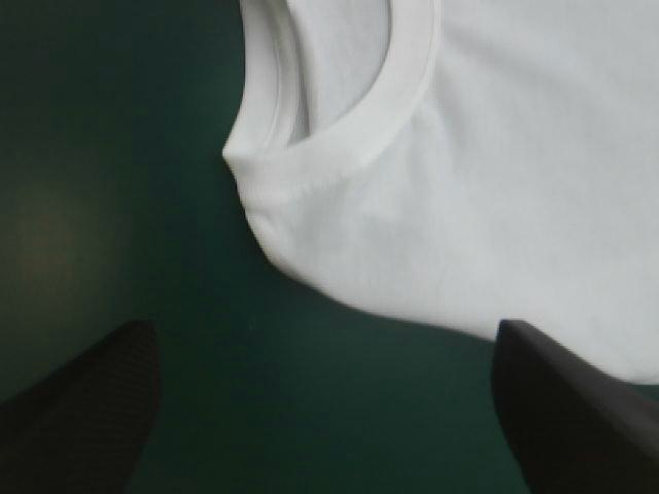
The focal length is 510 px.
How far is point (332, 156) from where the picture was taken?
0.236 meters

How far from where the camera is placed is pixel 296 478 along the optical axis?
24.6 cm

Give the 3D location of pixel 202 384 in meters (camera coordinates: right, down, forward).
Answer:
(-0.057, 0.076, 0.239)

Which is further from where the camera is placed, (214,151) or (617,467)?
(214,151)

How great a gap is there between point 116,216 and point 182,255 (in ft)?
0.111

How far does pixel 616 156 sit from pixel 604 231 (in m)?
0.036

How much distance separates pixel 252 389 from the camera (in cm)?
24.1

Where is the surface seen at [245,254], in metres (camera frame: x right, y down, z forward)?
(-0.037, 0.015, 0.238)

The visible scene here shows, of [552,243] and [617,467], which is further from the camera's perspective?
[552,243]

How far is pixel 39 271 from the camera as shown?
9.00 inches

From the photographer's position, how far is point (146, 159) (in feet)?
0.757

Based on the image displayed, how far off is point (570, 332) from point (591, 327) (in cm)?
1.1

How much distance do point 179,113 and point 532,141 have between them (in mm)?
166

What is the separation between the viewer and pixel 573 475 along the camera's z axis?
8.7cm

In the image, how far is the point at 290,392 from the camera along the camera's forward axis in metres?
0.243

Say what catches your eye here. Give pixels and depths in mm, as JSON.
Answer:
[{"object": "collar", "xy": [381, 103], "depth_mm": 238}]

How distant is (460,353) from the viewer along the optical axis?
9.86 inches

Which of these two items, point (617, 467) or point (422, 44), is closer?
point (617, 467)
